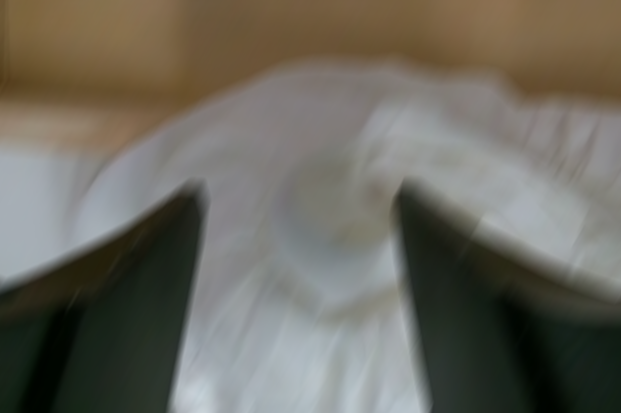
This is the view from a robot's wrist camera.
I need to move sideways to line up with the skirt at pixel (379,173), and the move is 1.2 inches to the right.
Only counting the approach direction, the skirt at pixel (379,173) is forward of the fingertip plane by 1.0 inches.
